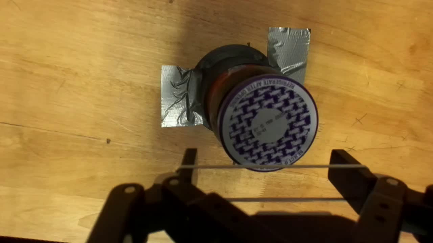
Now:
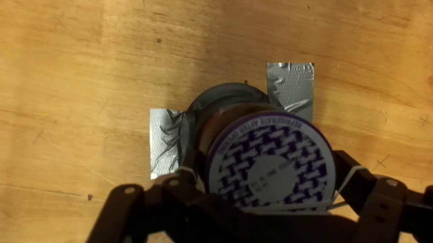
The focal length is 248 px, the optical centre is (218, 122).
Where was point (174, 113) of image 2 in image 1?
[183, 70]
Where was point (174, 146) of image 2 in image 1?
[183, 99]
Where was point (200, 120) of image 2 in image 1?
[206, 77]
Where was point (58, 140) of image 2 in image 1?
[78, 91]
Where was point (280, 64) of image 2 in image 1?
[280, 28]
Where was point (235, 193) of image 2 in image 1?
[242, 135]
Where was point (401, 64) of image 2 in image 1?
[388, 33]
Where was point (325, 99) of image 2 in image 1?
[317, 63]
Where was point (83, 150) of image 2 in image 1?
[101, 100]
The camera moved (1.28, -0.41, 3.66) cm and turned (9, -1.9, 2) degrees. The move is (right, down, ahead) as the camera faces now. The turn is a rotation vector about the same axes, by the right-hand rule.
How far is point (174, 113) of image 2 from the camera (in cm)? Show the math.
Same point in image 1: (183, 70)
Lens distortion: small
Without the rotation = (183, 70) rotated by (-9, 1.9, -2) degrees = (191, 111)
Shift in x = 191 - 174 = 17 px
Pixels from centre = 191 - 218 = -27 px
Depth = (focal length * move right - pixels from centre * move ahead) / shift = (248 * 1.28 - (-27) * 3.66) / 17 = (317.44 - (-98.82)) / 17 = 416.26 / 17 = 24.5 cm
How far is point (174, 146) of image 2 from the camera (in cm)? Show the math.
Same point in image 1: (183, 99)
Lens distortion: small
Without the rotation = (183, 99) rotated by (-9, 1.9, -2) degrees = (191, 139)
Shift in x = 191 - 174 = 17 px
Pixels from centre = 191 - 218 = -27 px
Depth = (focal length * move right - pixels from centre * move ahead) / shift = (248 * 1.28 - (-27) * 3.66) / 17 = (317.44 - (-98.82)) / 17 = 416.26 / 17 = 24.5 cm
